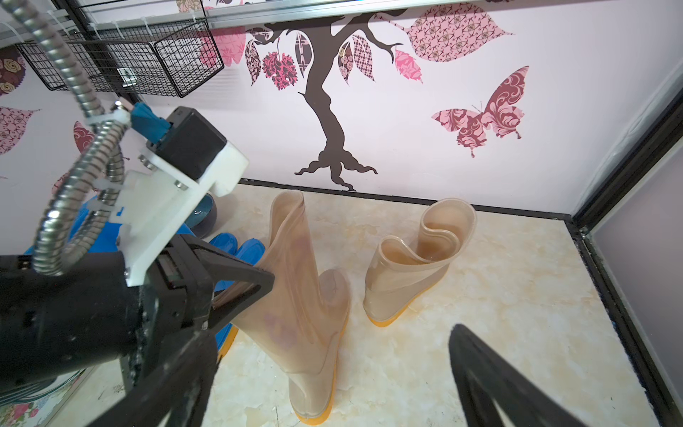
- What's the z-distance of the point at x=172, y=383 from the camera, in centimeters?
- Estimated at 7.1 centimeters.
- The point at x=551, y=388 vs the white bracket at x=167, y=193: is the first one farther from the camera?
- yes
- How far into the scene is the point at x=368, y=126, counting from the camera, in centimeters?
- Looks like 59.9 centimeters.
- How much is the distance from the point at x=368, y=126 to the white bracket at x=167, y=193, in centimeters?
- approx 52.9 centimeters
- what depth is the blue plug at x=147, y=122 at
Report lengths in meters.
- That's 0.124 meters.
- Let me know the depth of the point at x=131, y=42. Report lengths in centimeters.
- The camera is 46.0 centimeters from the point at x=131, y=42.
